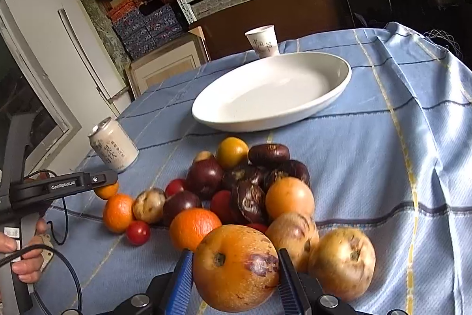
Work out how far the brown fruit @ column 235, row 262 is from the camera's viewpoint.
a. 9.5 cm
b. 19.9 cm
c. 41.7 cm
a
What's the actual width across the brown fruit @ column 235, row 262?
a. 3.7 cm
b. 7.0 cm
c. 2.0 cm
d. 1.1 cm
a
Which has the lower depth value, the brownish fruit @ column 288, row 194 or the white oval plate?
a. the white oval plate
b. the brownish fruit
b
